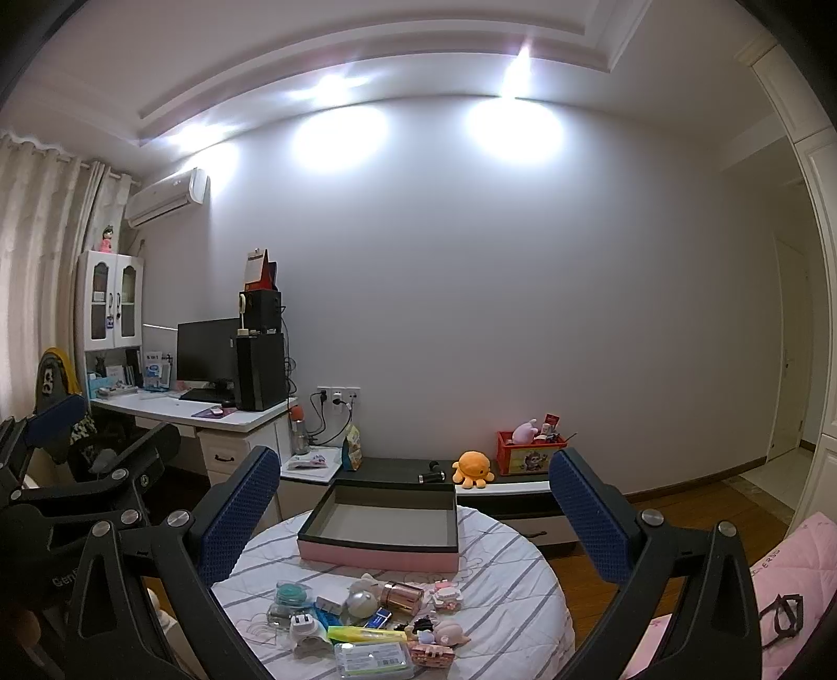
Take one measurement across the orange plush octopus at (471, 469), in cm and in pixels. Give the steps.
Actual span: about 16.1 cm
Edge pixels: (454, 469), (490, 469)
Apparent span = 490 - 454 = 36 px
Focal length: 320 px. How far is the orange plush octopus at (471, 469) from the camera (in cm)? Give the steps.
Distance = focal length * actual span / apparent span = 320 * 16.1 / 36 = 143.1 cm
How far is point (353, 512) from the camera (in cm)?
64.1
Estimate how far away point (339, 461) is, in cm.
153.9
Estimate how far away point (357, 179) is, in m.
1.580
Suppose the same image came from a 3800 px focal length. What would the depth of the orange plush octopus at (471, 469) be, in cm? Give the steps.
Distance = focal length * actual span / apparent span = 3800 * 16.1 / 36 = 1699.4 cm
